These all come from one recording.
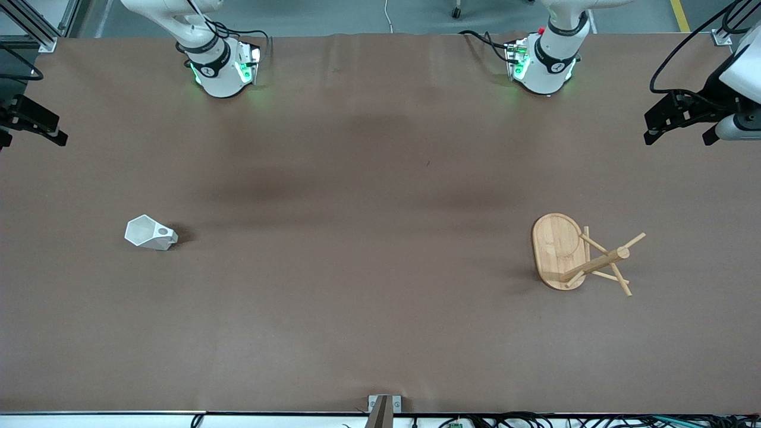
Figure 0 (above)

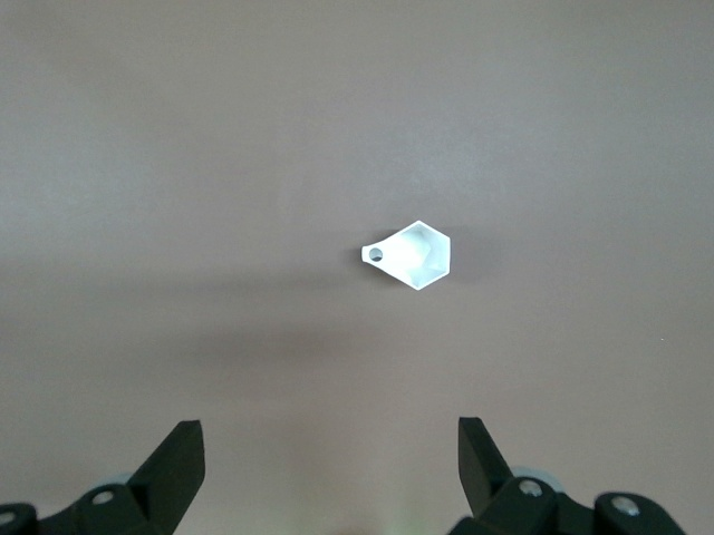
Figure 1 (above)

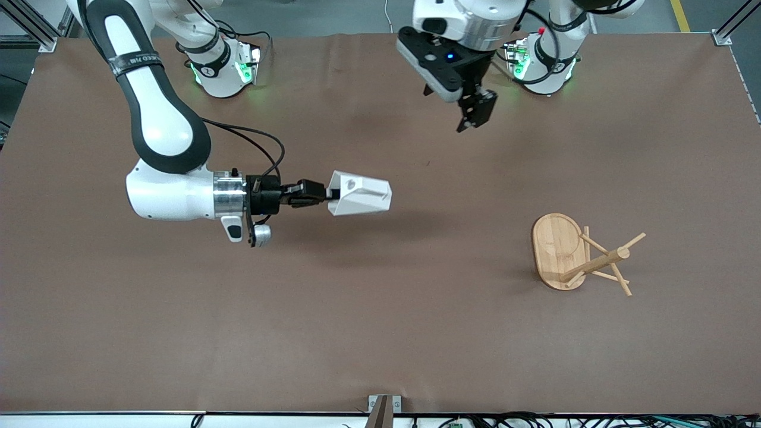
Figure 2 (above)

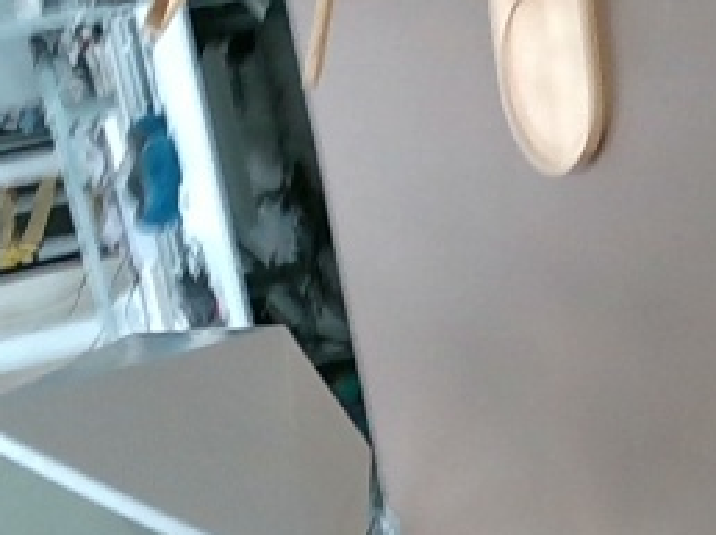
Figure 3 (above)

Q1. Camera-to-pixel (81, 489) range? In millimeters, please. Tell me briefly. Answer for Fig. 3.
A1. It's roughly 142 millimeters from the lens.

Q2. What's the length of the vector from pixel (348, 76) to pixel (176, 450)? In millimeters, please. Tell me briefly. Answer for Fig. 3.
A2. Approximately 1160 millimeters.

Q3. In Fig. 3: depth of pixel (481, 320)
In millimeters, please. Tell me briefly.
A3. 1050 millimeters, roughly.

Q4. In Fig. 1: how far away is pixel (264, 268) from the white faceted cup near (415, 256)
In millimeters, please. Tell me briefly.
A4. Around 227 millimeters, point to point.

